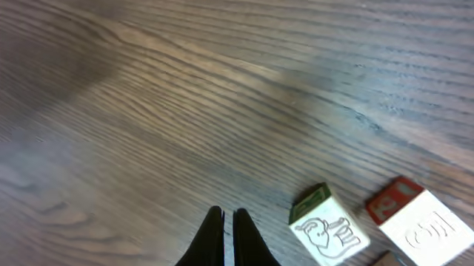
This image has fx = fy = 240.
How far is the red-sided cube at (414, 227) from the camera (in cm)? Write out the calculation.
Physical size ≈ 2.9 cm
Edge pixels: (397, 245), (441, 202)
Size in the image = √((441 − 397)² + (245 − 202)²) = 62 px
Depth = focal length × physical size ÷ size in the image = 240 × 2.9 ÷ 62 = 11.2 cm
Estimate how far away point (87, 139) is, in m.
0.199
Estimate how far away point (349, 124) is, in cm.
14.8
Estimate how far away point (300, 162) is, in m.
0.156
